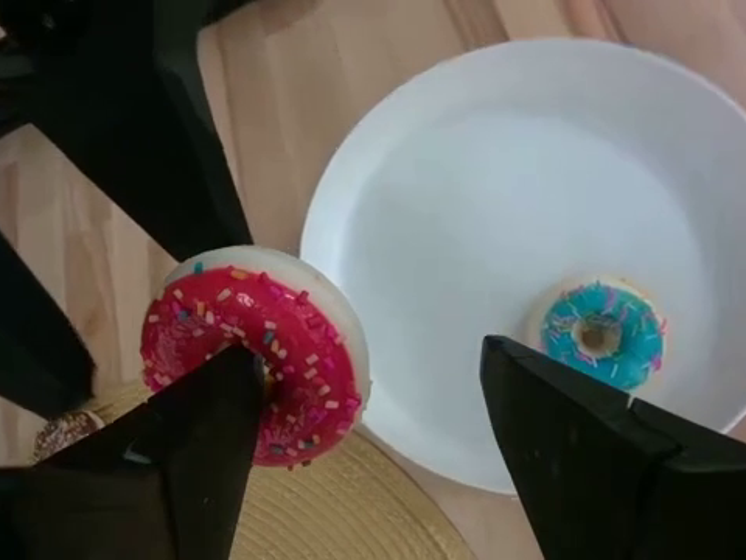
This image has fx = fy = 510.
Sweeping your eyes across this photo in one direction, from which side, left or right, should you start so that the blue sprinkled donut near (597, 325) is seen before the small red sprinkled donut near (246, 296)? Return JSON.
=> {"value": "right"}
A rope from the camera is just long enough to reach the small red sprinkled donut near (246, 296). Would it reach the blue sprinkled donut near (597, 325) too? Return JSON.
=> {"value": "no"}
Which way does the small red sprinkled donut near (246, 296) slide in the picture if it's pulled toward the blue sprinkled donut near (597, 325), right or left? Return JSON.
=> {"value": "right"}
If the small red sprinkled donut near (246, 296) and the blue sprinkled donut near (597, 325) swapped places, would the small red sprinkled donut near (246, 296) look smaller to the camera afterward? Return JSON.
=> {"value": "yes"}
